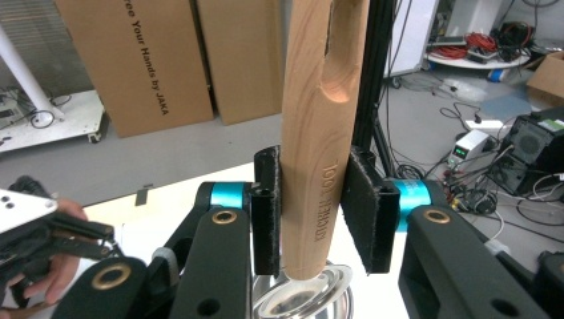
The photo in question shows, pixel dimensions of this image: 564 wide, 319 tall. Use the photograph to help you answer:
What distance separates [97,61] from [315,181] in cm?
178.9

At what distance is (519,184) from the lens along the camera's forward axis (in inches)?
51.07

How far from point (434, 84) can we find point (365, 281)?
2249 millimetres

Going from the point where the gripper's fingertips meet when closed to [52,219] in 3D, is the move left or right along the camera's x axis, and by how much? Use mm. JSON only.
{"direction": "left", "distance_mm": 227}

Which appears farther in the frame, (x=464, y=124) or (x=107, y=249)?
(x=464, y=124)

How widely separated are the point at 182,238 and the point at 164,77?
180.6 centimetres

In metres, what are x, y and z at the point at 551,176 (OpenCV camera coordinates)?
(1.154, 0.073, 1.229)

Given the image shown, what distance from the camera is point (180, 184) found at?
61.0cm

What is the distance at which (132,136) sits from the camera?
6.027 ft

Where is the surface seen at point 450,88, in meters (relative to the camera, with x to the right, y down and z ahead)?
(1.277, -0.537, 2.179)

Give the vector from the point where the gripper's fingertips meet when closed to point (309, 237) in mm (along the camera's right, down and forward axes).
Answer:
(2, 25, 4)

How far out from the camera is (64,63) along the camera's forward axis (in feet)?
7.25

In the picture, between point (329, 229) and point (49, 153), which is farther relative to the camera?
point (49, 153)

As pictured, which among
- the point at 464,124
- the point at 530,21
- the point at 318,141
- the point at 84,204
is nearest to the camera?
the point at 318,141

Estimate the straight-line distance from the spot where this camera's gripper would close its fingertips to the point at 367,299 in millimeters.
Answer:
355

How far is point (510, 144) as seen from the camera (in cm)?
130.5

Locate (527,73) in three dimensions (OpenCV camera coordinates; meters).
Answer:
(1.987, -0.691, 2.321)

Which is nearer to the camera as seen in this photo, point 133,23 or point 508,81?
point 133,23

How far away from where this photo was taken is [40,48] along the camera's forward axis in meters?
2.10

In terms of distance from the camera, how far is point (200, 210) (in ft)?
0.27

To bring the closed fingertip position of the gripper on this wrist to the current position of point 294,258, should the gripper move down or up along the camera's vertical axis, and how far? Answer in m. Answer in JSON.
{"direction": "down", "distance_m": 0.038}

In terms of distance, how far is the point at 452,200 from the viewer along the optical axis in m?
1.32

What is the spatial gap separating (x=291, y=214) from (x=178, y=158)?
5.478 feet

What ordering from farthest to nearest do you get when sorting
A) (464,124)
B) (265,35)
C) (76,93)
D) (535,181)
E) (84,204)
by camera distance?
(76,93) > (464,124) > (265,35) > (84,204) > (535,181)

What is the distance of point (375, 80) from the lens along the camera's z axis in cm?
129.1

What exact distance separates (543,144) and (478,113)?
0.81m

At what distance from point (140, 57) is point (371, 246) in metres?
1.78
